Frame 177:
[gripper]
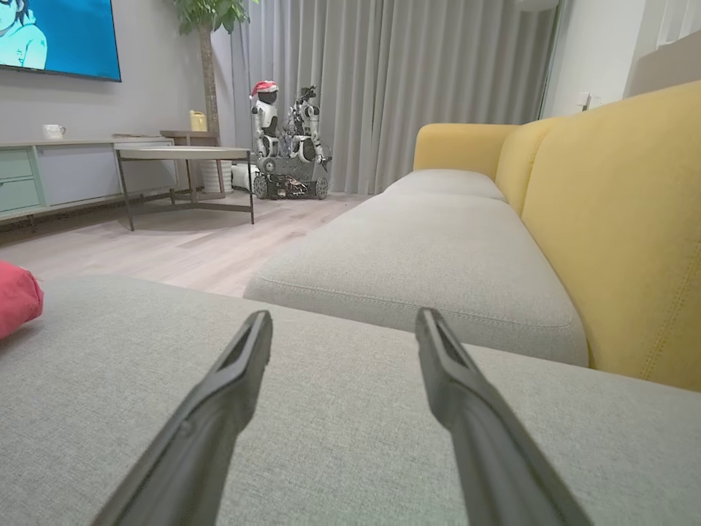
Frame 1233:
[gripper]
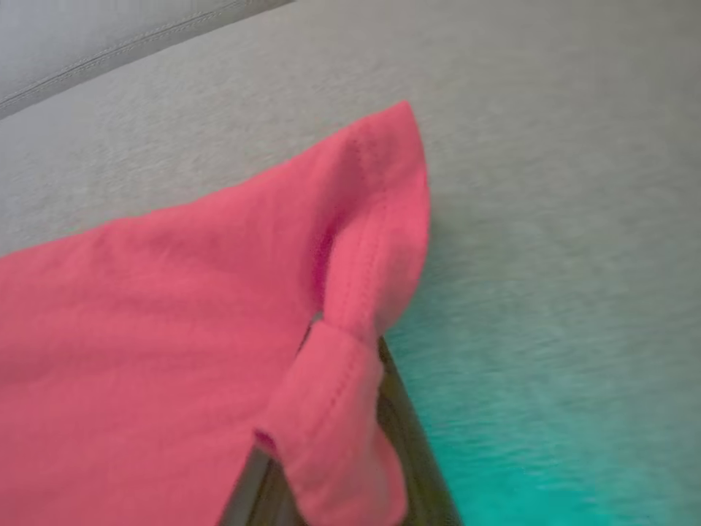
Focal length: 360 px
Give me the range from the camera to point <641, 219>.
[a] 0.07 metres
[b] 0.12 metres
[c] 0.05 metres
b
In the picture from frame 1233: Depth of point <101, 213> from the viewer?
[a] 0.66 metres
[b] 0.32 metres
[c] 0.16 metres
c
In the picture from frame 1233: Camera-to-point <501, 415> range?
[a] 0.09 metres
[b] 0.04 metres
a
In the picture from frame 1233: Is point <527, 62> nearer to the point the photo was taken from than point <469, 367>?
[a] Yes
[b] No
b
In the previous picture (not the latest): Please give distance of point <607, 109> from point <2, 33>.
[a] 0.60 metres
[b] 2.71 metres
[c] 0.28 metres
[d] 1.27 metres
b
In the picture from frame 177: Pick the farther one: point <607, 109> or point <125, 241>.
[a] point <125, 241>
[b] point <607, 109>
a
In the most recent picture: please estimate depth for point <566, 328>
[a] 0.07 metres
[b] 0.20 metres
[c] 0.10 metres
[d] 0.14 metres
c
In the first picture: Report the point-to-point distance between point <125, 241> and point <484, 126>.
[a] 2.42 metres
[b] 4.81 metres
a
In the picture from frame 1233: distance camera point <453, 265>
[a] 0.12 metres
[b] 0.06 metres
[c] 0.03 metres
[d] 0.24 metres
a
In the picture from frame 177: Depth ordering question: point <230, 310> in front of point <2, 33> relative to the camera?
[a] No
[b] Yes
b
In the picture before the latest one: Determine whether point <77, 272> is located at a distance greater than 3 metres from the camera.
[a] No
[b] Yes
a
